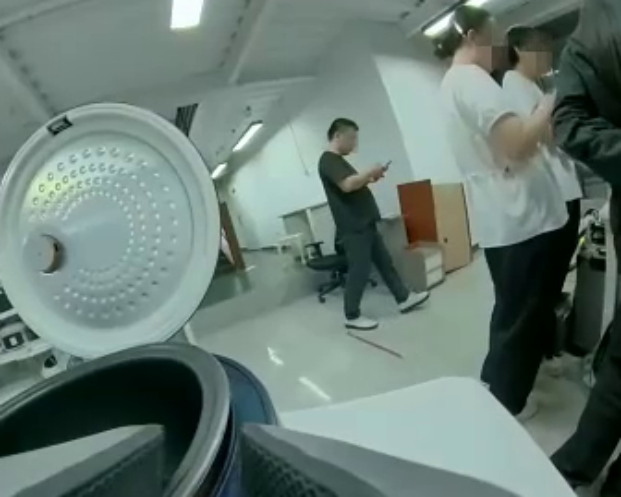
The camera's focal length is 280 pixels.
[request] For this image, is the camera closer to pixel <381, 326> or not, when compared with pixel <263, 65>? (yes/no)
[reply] Yes.
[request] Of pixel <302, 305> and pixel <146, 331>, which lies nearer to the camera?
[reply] Pixel <146, 331>.
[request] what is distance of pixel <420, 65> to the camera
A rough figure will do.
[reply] Approximately 3.0m.
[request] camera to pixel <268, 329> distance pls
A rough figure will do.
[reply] Approximately 2.7m.
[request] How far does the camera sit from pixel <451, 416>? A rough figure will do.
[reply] Approximately 0.4m.
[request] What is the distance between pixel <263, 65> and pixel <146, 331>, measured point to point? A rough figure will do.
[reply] Approximately 3.6m.
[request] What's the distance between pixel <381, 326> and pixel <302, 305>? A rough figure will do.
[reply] Approximately 1.0m.
